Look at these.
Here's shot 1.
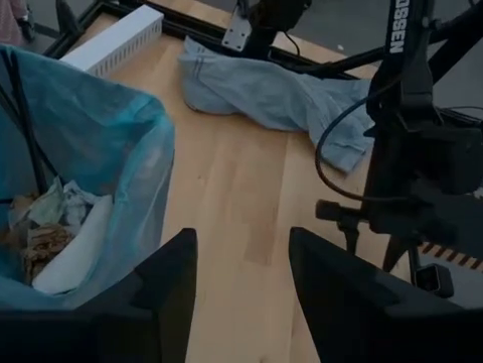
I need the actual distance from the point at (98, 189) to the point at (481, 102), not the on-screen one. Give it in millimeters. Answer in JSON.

{"estimate_mm": 3057}

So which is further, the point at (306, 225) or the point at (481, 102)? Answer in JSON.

{"estimate": "point at (481, 102)"}

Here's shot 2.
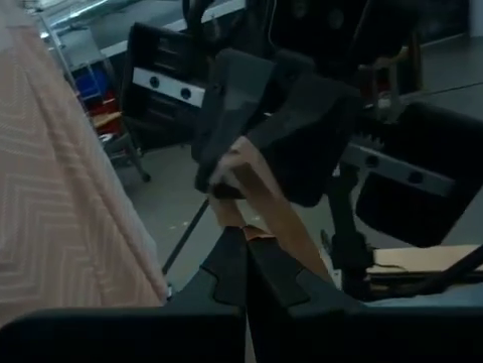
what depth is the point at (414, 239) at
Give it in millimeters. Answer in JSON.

{"estimate_mm": 169}

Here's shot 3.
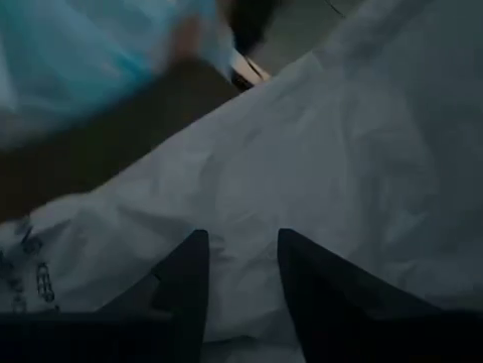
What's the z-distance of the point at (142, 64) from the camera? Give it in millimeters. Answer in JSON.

{"estimate_mm": 353}

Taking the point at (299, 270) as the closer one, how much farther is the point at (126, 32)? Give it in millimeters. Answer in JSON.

{"estimate_mm": 257}

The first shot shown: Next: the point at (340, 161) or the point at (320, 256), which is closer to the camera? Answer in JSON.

{"estimate": "point at (320, 256)"}

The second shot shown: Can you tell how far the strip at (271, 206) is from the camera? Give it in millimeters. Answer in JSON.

{"estimate_mm": 114}

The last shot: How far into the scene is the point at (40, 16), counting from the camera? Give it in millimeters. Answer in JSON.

{"estimate_mm": 287}

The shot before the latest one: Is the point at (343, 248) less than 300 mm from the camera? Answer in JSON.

{"estimate": false}

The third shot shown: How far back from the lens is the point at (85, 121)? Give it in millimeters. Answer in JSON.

{"estimate_mm": 318}

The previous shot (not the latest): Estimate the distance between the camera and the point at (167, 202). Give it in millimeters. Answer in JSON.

{"estimate_mm": 3595}

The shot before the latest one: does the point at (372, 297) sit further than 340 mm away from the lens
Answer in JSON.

{"estimate": true}

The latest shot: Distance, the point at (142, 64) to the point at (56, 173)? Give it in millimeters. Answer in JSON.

{"estimate_mm": 147}

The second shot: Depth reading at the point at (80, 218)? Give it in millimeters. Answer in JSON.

{"estimate_mm": 1249}

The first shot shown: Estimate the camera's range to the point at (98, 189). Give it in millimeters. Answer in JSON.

{"estimate_mm": 371}

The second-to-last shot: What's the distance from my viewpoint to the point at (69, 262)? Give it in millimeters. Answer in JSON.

{"estimate_mm": 1164}

